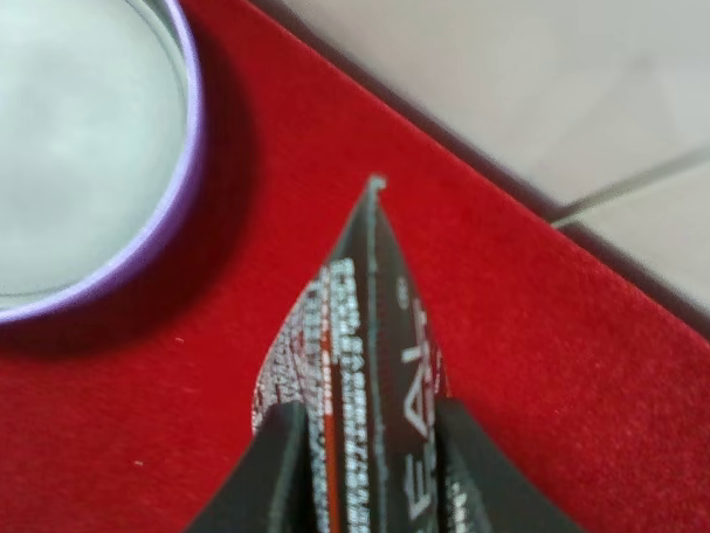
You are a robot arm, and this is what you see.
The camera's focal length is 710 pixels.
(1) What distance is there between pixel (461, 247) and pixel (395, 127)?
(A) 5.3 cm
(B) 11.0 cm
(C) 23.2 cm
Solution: A
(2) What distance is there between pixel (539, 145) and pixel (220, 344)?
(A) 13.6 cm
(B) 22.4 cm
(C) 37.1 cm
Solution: A
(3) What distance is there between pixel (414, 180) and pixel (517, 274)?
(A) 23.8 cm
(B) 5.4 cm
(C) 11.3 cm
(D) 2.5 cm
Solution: B
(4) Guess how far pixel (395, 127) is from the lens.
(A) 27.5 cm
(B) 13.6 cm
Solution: A
